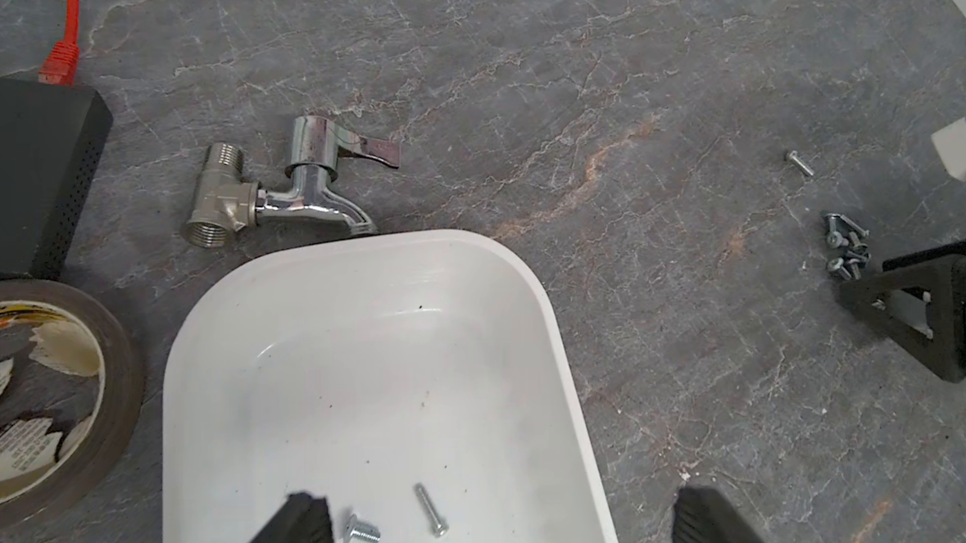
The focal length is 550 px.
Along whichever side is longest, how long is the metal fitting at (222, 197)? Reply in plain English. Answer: Looks like 0.054 meters.
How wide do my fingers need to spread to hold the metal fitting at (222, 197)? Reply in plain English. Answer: Around 0.032 meters, I'd say.
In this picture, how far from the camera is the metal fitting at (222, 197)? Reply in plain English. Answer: About 0.288 meters.
